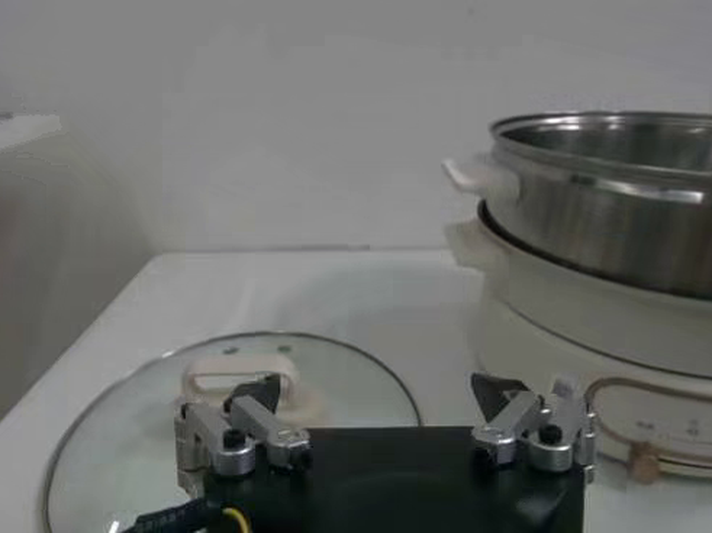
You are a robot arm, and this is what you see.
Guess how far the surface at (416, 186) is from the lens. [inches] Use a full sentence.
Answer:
Measured from the camera, the surface at (416, 186) is 27.2 inches away.
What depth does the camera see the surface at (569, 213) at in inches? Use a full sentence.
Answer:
The camera's distance to the surface at (569, 213) comes out to 12.2 inches.
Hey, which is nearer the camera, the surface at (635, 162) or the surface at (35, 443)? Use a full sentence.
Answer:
Of the surface at (35, 443) and the surface at (635, 162), the one nearer the lens is the surface at (35, 443).
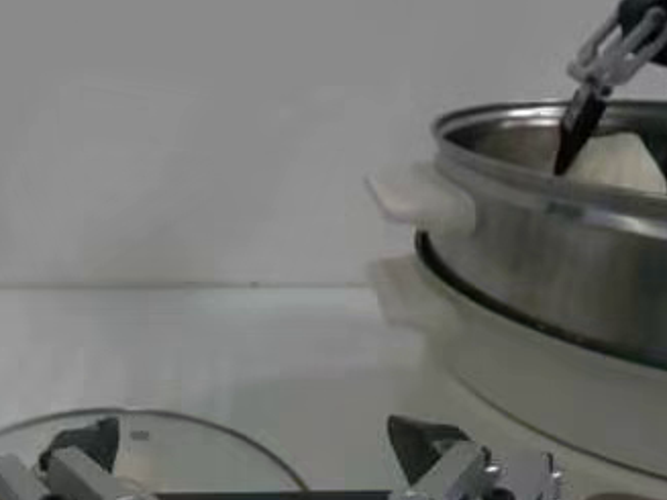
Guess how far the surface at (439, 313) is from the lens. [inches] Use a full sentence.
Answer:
Measured from the camera, the surface at (439, 313) is 15.0 inches away.
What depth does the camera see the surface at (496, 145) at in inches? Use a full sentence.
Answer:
The camera's distance to the surface at (496, 145) comes out to 19.4 inches.
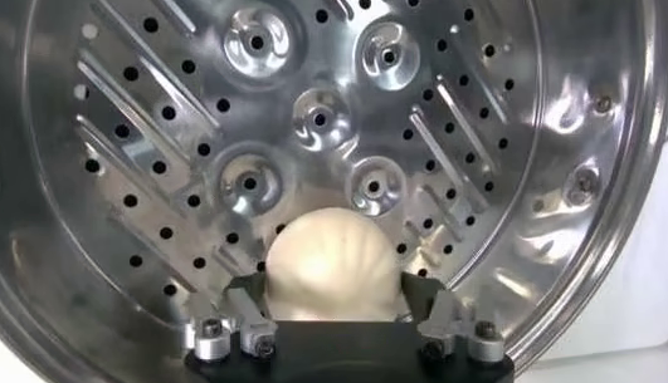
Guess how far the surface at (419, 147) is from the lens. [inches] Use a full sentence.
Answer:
Measured from the camera, the surface at (419, 147) is 10.4 inches away.
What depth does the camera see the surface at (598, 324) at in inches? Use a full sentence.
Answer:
The camera's distance to the surface at (598, 324) comes out to 21.8 inches.
